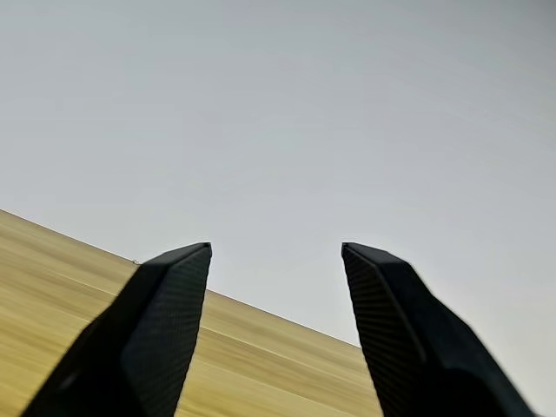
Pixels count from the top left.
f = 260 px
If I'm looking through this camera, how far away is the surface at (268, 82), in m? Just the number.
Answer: 0.673
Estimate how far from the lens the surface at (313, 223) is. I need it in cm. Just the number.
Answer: 70.9
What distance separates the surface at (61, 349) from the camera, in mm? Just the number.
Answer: 348
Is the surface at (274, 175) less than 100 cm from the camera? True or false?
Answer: True
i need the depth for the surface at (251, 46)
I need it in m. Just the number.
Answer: 0.664
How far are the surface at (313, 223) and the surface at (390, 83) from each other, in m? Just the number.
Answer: 0.412
